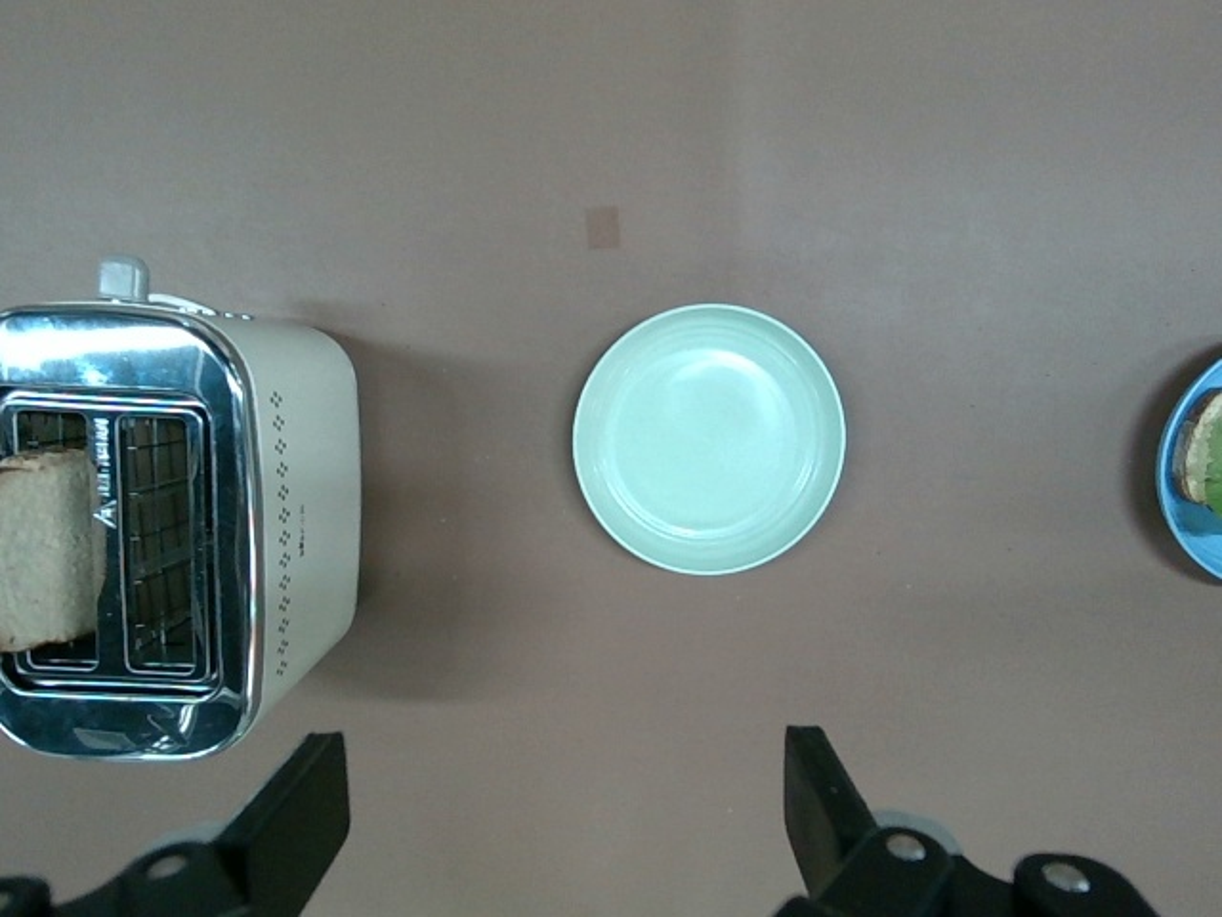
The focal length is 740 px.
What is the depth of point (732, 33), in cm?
52.3
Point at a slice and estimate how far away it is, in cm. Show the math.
Pixel: (52, 564)
Opposite edges: (52, 451), (52, 640)
Apparent size = 640 − 451 = 189 px
Real size ≈ 9.9 cm
Distance = focal length × real size ÷ apparent size = 740 × 9.9 ÷ 189 = 38.8 cm
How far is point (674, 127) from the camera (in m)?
0.531
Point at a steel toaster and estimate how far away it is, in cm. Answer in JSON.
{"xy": [214, 421], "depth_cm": 37.5}
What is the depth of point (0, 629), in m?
0.359
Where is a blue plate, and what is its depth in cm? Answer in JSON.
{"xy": [1194, 524], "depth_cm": 56.1}
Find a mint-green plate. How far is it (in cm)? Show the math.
Pixel: (711, 415)
Opposite edges: (573, 439), (844, 439)
Apparent size = 844 − 573 = 271 px
Real size ≈ 20.0 cm
Distance = focal length × real size ÷ apparent size = 740 × 20.0 ÷ 271 = 54.6 cm
